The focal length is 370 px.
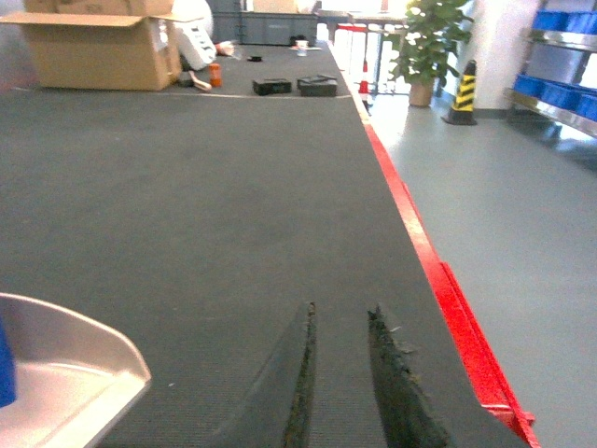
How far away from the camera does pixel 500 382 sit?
1.134 feet

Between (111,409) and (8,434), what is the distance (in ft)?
0.183

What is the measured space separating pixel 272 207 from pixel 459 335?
1.283ft

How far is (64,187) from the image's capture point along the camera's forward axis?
0.711m

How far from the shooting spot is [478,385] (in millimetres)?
343

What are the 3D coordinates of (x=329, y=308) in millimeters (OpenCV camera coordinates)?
(29, 93, 446)

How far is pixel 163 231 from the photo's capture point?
0.584 meters

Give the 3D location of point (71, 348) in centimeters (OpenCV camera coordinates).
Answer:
(-16.6, 8.4, 26.1)

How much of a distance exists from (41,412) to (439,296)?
415 millimetres

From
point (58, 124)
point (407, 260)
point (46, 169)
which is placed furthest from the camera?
point (58, 124)

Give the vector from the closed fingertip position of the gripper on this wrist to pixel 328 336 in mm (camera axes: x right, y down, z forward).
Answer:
(17, 93, 308)

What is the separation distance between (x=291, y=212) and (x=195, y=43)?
155.3 cm

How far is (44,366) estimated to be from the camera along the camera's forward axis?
26.0 centimetres

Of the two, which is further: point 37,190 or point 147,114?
point 147,114

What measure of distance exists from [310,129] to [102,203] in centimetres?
59.3

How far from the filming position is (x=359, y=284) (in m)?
0.489

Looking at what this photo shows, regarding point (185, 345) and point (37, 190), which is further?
point (37, 190)

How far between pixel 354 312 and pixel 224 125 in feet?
2.605

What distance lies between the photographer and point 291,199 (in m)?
0.694

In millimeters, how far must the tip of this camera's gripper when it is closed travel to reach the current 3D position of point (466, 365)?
317

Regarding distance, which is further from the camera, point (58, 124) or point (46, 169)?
point (58, 124)

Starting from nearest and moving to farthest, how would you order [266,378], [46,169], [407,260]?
[266,378]
[407,260]
[46,169]

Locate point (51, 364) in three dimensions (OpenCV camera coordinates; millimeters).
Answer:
(-180, 95, 261)

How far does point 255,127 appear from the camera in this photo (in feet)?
3.453

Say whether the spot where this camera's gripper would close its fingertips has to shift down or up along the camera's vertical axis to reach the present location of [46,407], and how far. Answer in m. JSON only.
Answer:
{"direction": "down", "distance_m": 0.091}

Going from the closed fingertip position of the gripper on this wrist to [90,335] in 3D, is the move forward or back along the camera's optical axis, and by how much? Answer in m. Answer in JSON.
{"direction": "forward", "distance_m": 0.158}

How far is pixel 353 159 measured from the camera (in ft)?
2.853
